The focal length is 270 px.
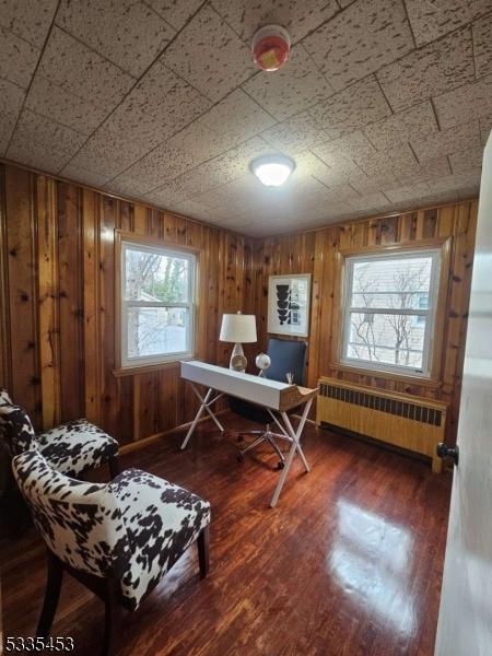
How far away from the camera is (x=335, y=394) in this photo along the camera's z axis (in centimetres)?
298

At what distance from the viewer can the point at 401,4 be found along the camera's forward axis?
0.85 metres

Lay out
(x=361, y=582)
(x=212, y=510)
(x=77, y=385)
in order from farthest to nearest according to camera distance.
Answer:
1. (x=77, y=385)
2. (x=212, y=510)
3. (x=361, y=582)

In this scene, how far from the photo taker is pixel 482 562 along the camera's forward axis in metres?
0.51

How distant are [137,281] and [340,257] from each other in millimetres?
2141

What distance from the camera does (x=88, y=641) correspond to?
3.70 ft

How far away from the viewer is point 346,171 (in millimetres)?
1897

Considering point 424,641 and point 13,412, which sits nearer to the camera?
point 424,641

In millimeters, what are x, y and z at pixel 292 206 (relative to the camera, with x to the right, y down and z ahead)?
(433, -1135, 2559)

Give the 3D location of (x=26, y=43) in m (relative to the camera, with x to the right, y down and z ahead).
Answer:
(-0.80, -1.05, 1.01)

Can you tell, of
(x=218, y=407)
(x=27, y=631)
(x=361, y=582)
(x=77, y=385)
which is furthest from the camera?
(x=218, y=407)

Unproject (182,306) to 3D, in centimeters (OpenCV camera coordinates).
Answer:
(-71, -24, 304)

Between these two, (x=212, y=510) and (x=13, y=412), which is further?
(x=212, y=510)

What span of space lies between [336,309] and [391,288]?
1.92 feet

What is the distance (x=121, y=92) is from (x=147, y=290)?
5.66 feet

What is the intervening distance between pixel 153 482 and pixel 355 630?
1.11 metres

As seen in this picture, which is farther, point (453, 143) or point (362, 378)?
point (362, 378)

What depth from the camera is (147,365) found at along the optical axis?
107 inches

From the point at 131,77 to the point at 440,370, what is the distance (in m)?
2.94

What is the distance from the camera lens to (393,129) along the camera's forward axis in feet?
4.74

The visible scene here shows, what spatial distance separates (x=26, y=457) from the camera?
0.97 m

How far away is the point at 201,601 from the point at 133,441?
5.41 ft

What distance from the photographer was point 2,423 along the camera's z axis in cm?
142
